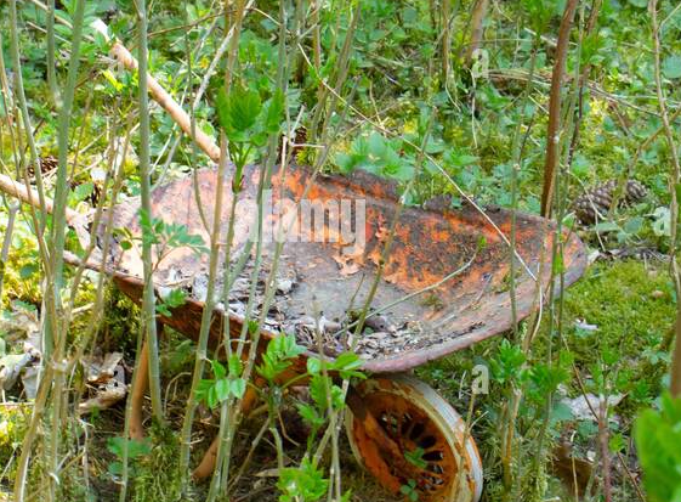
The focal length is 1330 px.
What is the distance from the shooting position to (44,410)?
2.23m

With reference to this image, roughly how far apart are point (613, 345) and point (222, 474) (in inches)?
60.0

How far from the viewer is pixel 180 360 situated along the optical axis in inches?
141

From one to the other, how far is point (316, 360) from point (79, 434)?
3.50ft

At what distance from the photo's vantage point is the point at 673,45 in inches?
194

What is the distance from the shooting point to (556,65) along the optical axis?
9.66 feet

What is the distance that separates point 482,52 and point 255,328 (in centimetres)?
239

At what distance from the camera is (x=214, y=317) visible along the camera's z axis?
123 inches

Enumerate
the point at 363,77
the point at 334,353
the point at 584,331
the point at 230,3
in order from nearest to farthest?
the point at 230,3 < the point at 334,353 < the point at 584,331 < the point at 363,77

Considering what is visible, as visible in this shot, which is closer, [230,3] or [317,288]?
[230,3]

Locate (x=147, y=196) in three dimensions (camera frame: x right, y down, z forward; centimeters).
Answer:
(-42, -12, 291)

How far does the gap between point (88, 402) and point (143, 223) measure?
86cm

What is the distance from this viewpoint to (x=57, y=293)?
2235 millimetres

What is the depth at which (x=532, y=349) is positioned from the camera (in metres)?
3.40

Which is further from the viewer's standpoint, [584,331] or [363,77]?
[363,77]

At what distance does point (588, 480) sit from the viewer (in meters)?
3.36

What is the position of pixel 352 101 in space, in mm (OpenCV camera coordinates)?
(41, -514, 4617)

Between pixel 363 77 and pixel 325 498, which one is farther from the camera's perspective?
pixel 363 77

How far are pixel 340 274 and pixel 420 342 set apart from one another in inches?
18.8

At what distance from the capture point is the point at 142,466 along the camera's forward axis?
314 cm

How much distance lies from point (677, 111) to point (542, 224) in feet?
2.66

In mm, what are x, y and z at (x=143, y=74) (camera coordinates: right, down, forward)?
(-383, -342, 2591)

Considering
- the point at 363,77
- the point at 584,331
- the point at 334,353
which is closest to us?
the point at 334,353
